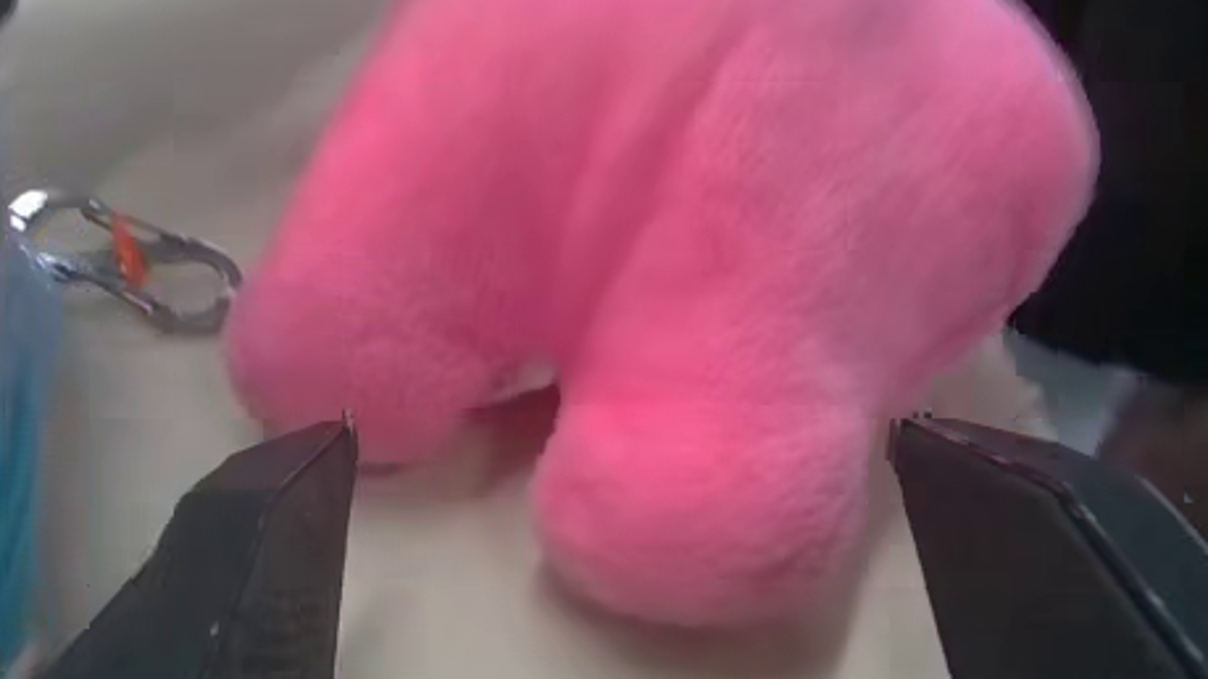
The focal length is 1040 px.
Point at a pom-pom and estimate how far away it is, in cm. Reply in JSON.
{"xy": [696, 248], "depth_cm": 10.9}
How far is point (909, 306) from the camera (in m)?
0.111
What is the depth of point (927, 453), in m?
0.095
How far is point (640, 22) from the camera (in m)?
0.110
